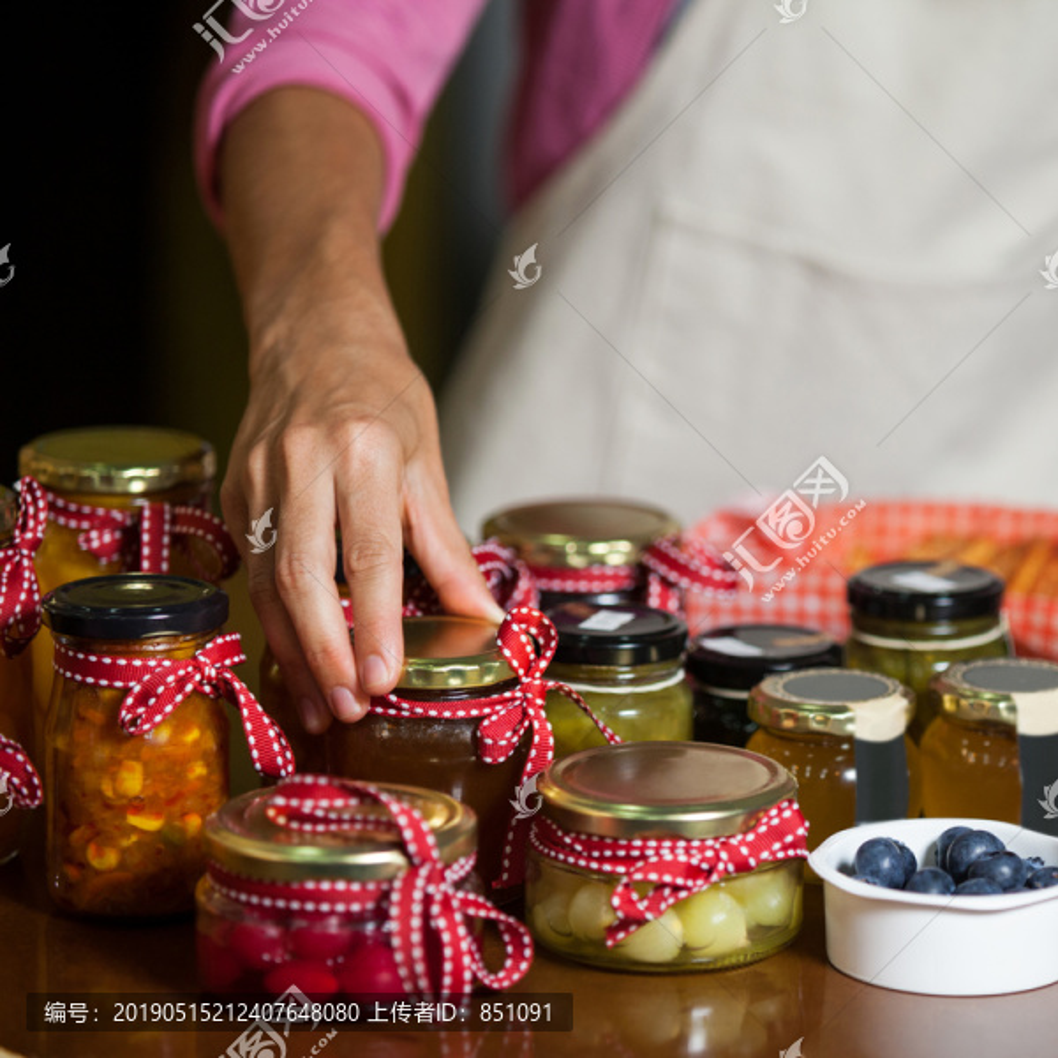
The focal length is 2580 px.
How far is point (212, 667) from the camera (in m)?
0.851
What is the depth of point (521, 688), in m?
0.873
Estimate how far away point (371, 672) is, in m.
0.850
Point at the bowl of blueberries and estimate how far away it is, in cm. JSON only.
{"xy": [954, 905], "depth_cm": 81.5}
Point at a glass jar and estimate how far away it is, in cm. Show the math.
Position in the image: (122, 771)
Endpoints: (122, 916), (140, 573)
Size in pixels = √((140 − 122)² + (916 − 573)²) = 343 px
True size ≈ 11.4 cm
Distance = focal length × true size ÷ size in pixels = 2580 × 11.4 ÷ 343 = 85.7 cm
